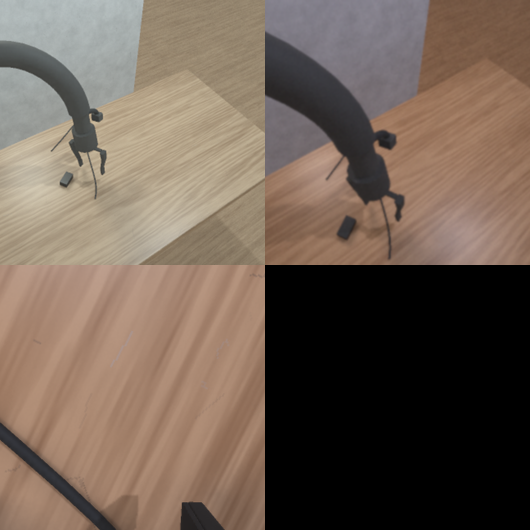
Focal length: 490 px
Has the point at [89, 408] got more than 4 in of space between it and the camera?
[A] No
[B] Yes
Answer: [B] Yes
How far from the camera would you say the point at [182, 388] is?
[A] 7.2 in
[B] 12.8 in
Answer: [A] 7.2 in
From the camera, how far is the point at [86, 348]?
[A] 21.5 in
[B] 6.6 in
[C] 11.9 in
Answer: [B] 6.6 in
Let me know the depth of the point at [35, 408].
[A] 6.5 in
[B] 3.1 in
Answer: [A] 6.5 in
